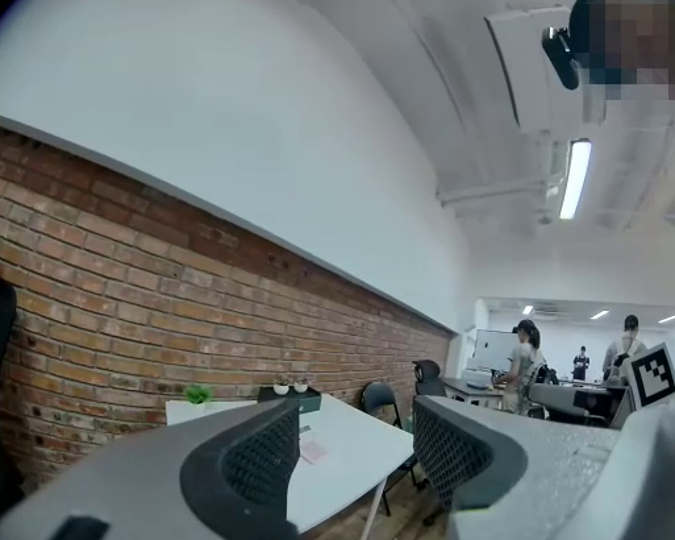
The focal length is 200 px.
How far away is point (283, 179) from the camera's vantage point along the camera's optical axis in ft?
2.63

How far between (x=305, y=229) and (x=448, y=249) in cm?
222.7

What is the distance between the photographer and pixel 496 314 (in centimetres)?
392.1

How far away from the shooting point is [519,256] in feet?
8.91

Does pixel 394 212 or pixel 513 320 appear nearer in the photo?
pixel 394 212

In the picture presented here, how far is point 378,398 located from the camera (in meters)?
1.27

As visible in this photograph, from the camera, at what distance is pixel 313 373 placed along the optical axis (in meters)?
1.02

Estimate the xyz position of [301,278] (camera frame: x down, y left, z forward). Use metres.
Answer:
(0.042, 0.183, 1.026)

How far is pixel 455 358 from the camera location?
9.407ft

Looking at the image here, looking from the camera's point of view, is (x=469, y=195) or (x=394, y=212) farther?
(x=469, y=195)

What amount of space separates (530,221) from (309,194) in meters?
3.57

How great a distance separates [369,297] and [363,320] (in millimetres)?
176

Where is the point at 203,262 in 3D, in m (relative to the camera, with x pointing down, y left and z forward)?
(-0.039, 0.518, 0.714)

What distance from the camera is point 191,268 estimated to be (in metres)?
0.68

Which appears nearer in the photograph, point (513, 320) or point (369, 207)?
point (369, 207)

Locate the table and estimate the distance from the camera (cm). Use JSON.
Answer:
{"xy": [355, 448], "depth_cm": 52.3}

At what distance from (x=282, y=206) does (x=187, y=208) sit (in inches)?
14.52

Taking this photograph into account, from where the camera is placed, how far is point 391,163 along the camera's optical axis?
1453mm
